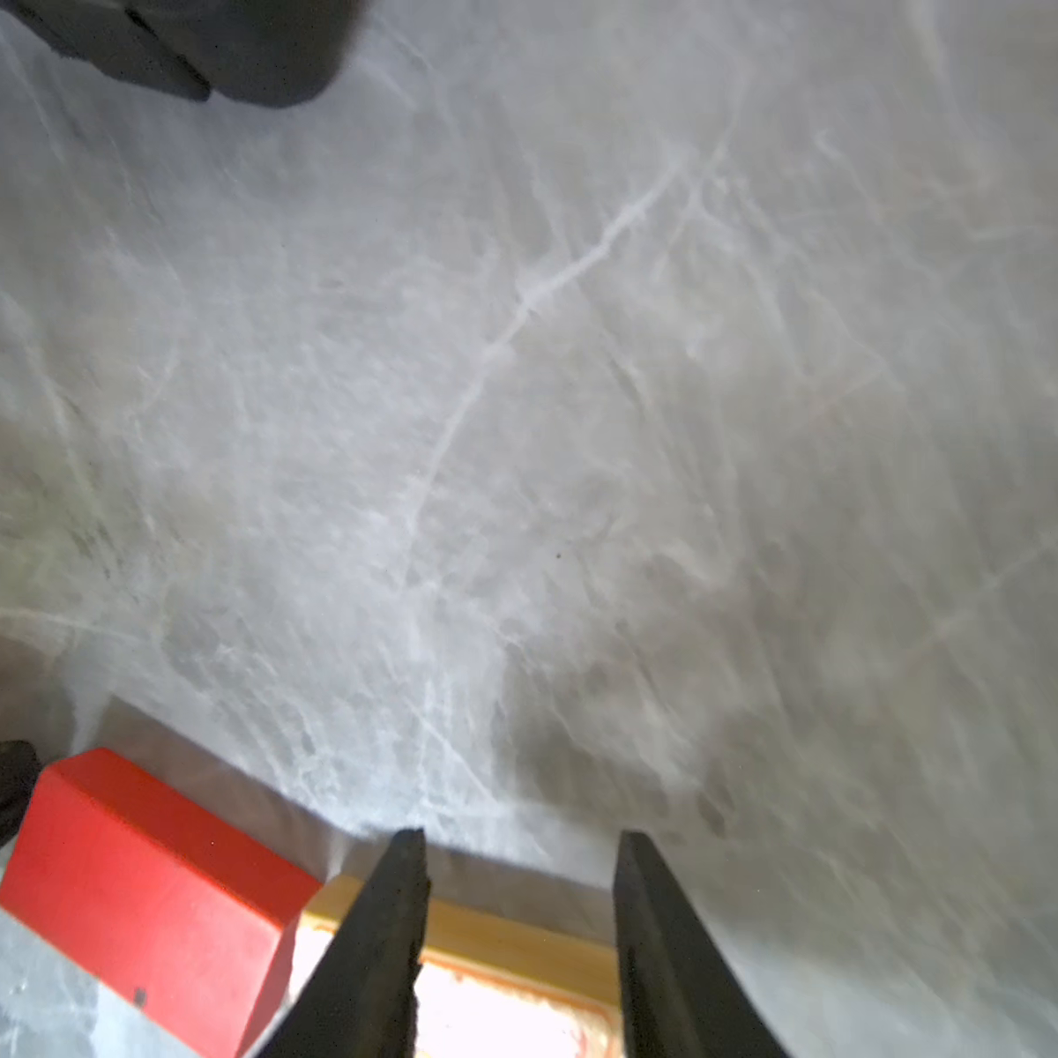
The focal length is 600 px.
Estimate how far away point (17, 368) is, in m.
0.145
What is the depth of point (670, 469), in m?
0.115
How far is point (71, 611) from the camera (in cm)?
13.9
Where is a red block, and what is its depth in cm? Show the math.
Pixel: (152, 894)
Edges: (25, 819), (285, 984)
Apparent size = sqrt((285 - 25)^2 + (984 - 819)^2) = 308 px
Physical size ≈ 6.2 cm
Distance from the camera = focal length * physical size / apparent size = 600 * 6.2 / 308 = 12.1 cm
